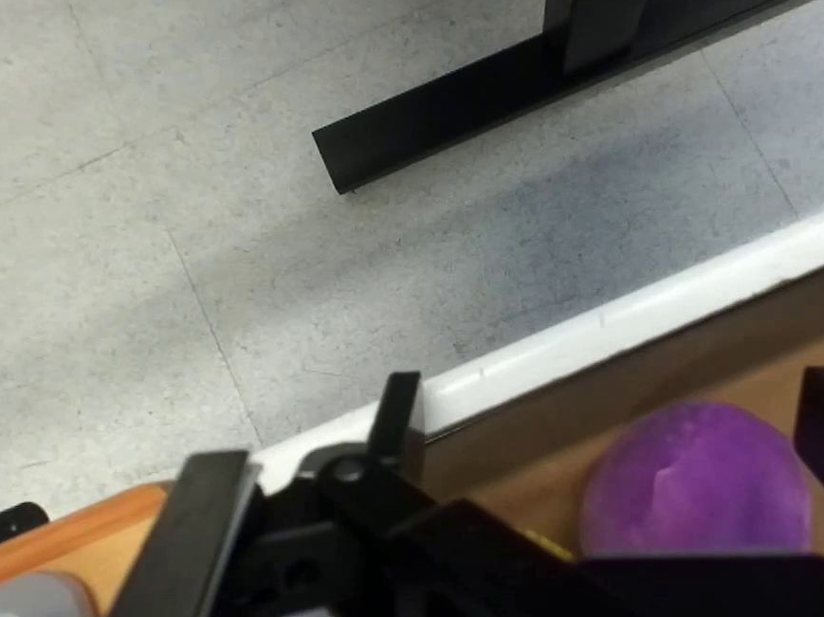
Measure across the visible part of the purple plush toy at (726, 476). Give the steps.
Real span ~ 5.4 cm
Edges: (591, 479), (801, 475)
Apparent span = sqrt((801 - 591)**2 + (479 - 475)**2) = 210 px
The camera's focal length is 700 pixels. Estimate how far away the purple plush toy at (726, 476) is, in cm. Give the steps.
Depth = focal length * real span / apparent span = 700 * 5.4 / 210 = 18.0 cm
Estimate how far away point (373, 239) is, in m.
0.721
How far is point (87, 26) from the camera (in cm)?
77.3
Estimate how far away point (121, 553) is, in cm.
14.6
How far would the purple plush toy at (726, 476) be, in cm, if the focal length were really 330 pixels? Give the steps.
Depth = focal length * real span / apparent span = 330 * 5.4 / 210 = 8.5 cm
